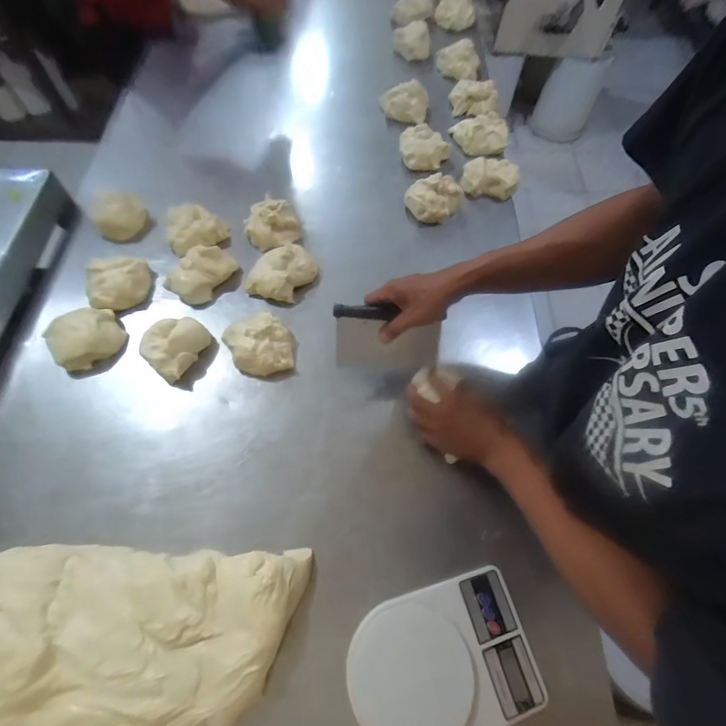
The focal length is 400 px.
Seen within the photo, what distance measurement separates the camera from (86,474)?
59.0 centimetres

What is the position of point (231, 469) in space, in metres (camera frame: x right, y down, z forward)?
(-0.193, 0.156, 0.588)

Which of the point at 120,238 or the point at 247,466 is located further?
the point at 120,238

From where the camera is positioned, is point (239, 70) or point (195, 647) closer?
point (195, 647)

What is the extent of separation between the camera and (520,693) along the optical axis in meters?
0.459

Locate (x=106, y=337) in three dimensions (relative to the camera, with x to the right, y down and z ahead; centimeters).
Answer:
(-41.4, -4.1, 64.4)

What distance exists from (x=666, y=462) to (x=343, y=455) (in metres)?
0.413

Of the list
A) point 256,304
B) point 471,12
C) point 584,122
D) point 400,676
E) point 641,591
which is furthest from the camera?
point 584,122

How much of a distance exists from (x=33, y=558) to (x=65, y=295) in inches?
20.72

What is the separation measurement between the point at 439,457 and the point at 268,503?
25.4 centimetres

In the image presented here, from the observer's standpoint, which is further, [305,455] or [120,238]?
[120,238]

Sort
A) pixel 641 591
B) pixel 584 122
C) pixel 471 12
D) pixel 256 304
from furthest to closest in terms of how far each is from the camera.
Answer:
pixel 584 122
pixel 471 12
pixel 256 304
pixel 641 591

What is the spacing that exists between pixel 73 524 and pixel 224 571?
0.242 metres

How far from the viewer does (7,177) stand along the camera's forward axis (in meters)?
0.837

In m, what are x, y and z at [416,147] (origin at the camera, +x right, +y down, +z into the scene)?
(0.115, -0.465, 0.862)

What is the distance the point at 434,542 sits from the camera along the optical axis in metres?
0.549

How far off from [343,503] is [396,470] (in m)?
0.090

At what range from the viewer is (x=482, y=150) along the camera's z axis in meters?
0.901

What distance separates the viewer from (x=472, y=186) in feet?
2.721

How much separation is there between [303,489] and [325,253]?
1.445 ft

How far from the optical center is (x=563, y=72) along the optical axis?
207.2cm

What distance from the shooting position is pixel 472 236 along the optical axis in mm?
813

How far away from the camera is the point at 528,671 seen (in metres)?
0.468
